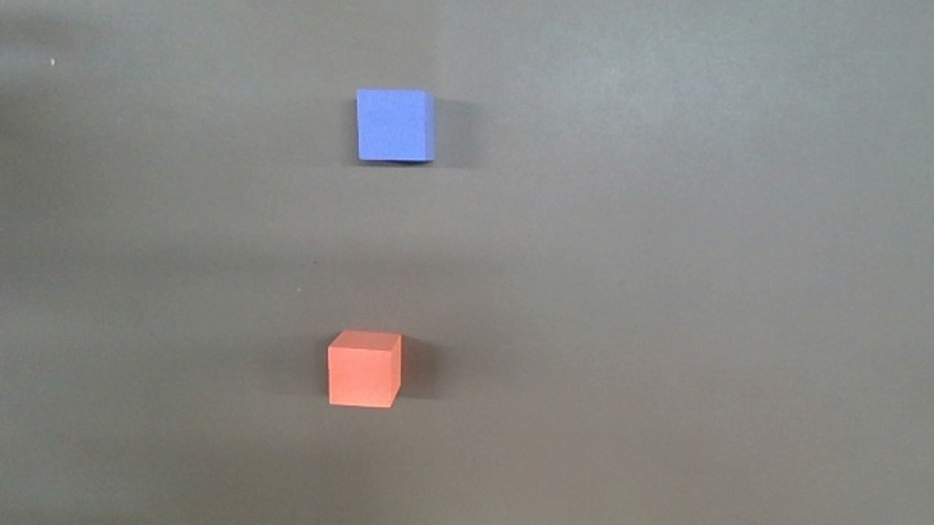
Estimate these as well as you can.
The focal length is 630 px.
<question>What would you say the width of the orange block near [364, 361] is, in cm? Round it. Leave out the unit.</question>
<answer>7</answer>
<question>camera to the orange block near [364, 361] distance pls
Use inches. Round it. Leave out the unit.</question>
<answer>24</answer>
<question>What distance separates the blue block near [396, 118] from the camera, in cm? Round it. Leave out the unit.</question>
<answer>55</answer>
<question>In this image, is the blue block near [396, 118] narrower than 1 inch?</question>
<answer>no</answer>
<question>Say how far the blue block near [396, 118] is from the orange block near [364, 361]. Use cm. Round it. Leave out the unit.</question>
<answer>23</answer>
